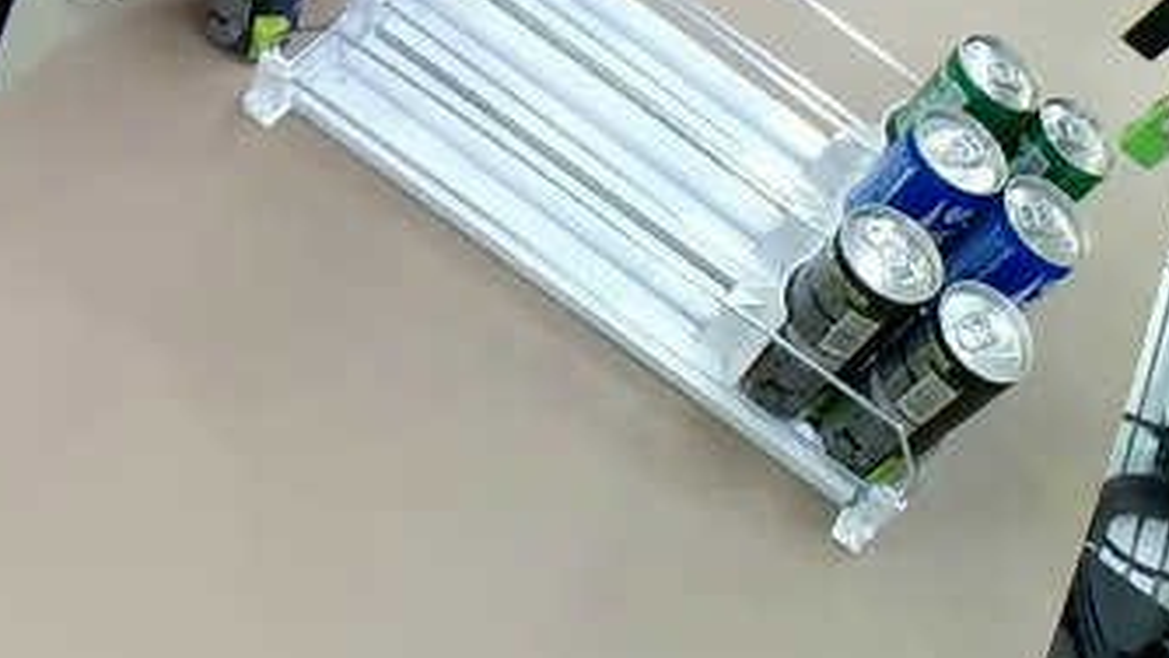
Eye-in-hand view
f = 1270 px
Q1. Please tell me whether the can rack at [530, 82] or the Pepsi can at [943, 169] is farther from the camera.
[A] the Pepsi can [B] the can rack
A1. B

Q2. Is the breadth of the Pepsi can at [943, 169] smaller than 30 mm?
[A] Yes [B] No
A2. B

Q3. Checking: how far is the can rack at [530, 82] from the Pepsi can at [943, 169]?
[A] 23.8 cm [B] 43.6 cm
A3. A

